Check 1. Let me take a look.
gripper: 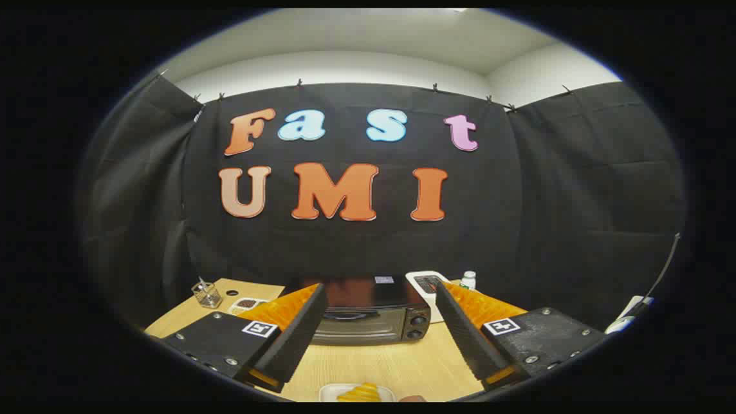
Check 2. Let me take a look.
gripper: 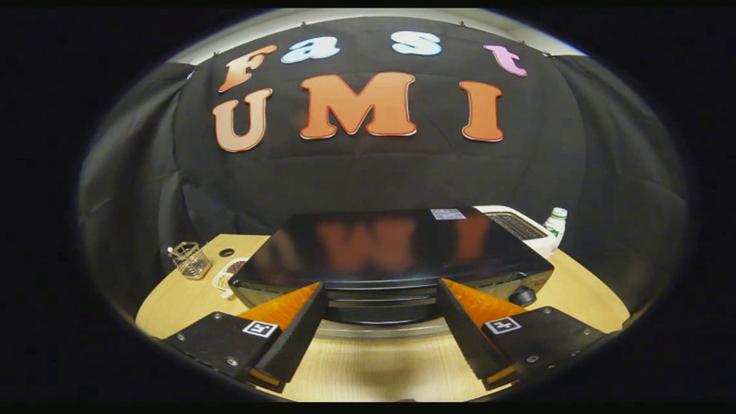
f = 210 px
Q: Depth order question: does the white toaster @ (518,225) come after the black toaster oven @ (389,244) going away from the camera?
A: Yes.
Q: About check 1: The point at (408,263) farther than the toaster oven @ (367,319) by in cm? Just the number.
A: 52.7
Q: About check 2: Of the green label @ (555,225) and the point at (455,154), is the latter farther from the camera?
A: Yes.
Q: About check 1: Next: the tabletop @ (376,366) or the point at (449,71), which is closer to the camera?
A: tabletop @ (376,366)
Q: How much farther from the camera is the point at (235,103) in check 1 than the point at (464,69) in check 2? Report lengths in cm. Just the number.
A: 35.0
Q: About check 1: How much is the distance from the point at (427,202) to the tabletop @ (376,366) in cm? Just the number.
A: 76.2
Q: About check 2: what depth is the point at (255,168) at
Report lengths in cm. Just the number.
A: 71.1
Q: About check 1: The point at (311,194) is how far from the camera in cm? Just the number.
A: 89.2
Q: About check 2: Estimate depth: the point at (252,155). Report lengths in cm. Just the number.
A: 69.0
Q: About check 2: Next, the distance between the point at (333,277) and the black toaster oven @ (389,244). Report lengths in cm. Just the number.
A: 8.4
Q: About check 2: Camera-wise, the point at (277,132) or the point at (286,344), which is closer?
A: point at (286,344)
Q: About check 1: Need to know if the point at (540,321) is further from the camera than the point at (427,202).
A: No.
